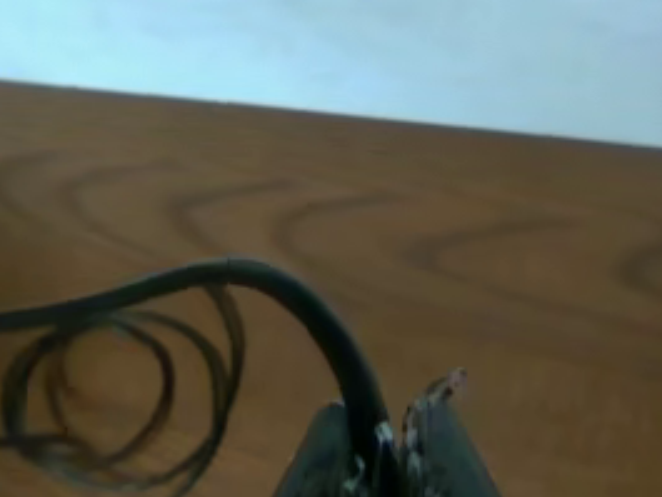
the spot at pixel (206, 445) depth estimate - 52.2 cm
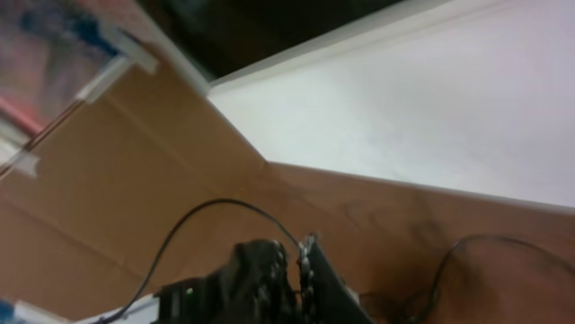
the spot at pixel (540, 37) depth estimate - 29.6 cm
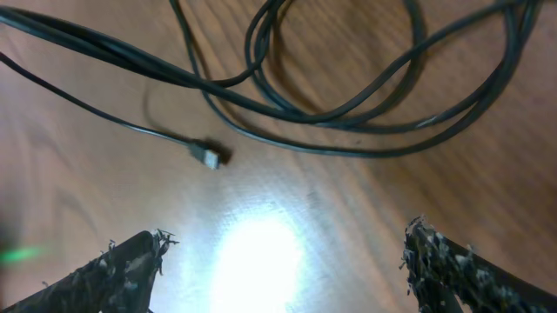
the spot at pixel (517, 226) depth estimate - 14.1 cm
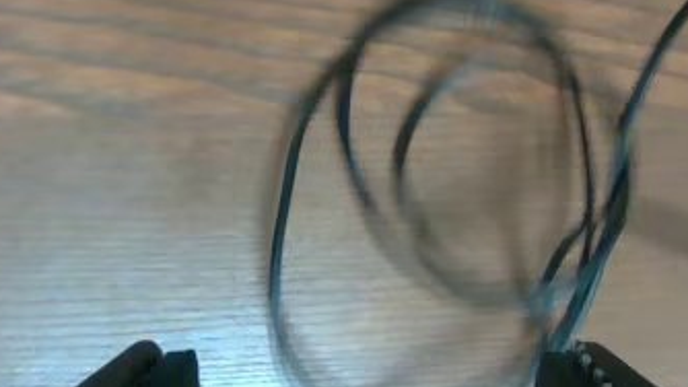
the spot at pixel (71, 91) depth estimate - 27.7 cm
